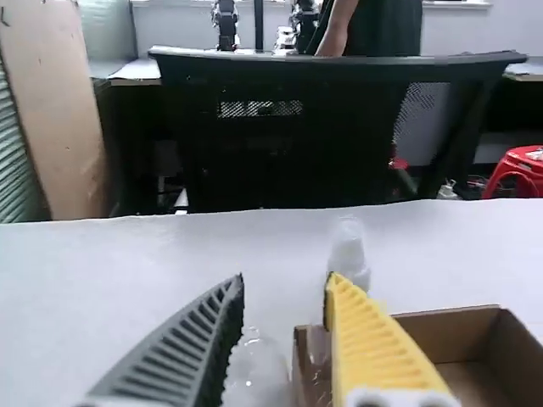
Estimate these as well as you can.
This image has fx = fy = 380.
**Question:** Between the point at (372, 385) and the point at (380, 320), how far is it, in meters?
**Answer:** 0.025

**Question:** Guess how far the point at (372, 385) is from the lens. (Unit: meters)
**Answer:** 0.084

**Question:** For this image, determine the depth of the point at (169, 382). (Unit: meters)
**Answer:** 0.083

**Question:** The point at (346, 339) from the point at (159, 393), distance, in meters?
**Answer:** 0.047

